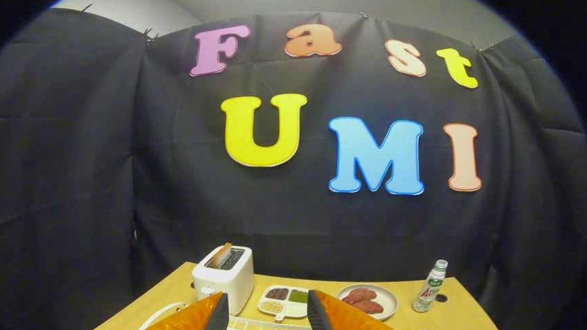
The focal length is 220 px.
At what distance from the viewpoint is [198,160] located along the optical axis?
2.778 ft

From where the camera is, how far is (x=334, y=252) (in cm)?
77.0

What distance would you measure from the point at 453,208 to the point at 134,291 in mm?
1516

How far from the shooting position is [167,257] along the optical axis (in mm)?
830

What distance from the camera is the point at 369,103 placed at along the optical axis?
31.29 inches

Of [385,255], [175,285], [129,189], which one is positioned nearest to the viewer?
[175,285]

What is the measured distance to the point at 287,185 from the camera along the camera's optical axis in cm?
80.9

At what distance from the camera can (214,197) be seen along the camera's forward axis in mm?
827

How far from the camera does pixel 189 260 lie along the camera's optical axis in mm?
821

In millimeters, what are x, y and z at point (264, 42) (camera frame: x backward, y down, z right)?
(-867, -651, -107)

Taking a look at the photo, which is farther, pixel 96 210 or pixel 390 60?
pixel 390 60

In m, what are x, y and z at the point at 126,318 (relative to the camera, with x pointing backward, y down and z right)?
(-0.341, 0.460, -0.463)

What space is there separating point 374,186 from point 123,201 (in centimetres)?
106.0

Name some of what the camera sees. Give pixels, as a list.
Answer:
- tan wooden tabletop (463, 323)

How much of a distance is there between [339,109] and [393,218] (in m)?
0.500

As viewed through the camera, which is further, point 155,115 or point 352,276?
point 155,115

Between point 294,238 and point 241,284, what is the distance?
32.1 centimetres

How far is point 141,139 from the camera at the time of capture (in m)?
0.881
